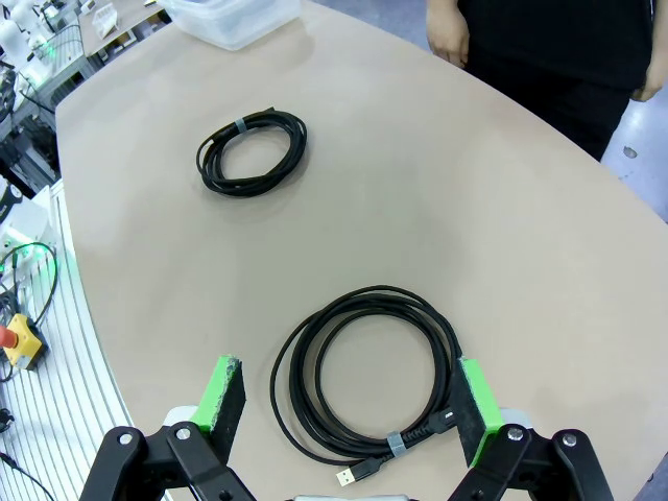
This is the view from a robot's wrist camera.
In the real scene, the point at x=101, y=227 and the point at x=637, y=128 are separated by 2.241m, point to point.
Relative to the point at x=493, y=367, the point at x=101, y=227 is further back by 0.160m.
The range from the camera to the point at x=637, y=128 is 1.438m.
The point at x=527, y=454 appears at a camera distance of 0.084m.
Seen from the camera, the point at x=316, y=164 lies at a depth of 0.436m.
